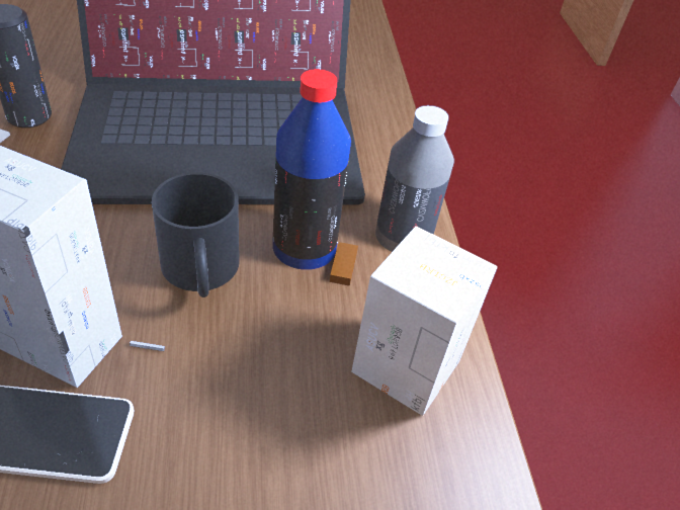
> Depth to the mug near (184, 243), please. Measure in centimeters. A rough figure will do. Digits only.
58
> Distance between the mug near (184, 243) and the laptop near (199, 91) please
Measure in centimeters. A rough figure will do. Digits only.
34
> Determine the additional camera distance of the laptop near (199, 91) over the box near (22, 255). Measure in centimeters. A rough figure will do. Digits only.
41
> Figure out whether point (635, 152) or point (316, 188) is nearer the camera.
point (316, 188)
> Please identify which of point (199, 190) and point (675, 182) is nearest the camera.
point (199, 190)
